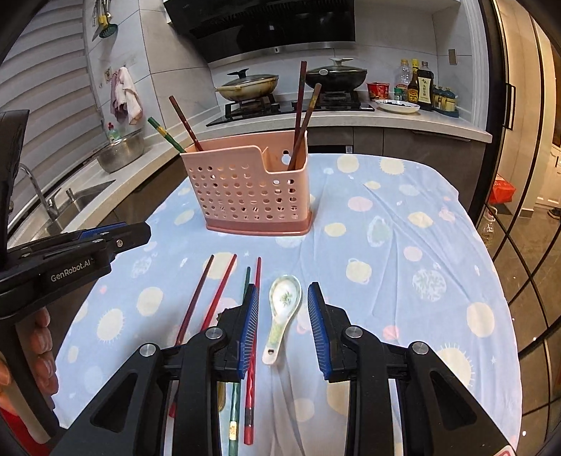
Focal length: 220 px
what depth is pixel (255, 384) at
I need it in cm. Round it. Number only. 18
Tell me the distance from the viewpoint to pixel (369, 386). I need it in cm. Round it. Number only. 5
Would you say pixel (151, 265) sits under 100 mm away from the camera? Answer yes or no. No
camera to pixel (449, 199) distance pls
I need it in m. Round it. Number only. 0.36
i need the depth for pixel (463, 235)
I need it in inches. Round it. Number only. 11
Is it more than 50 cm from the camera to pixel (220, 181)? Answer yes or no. No
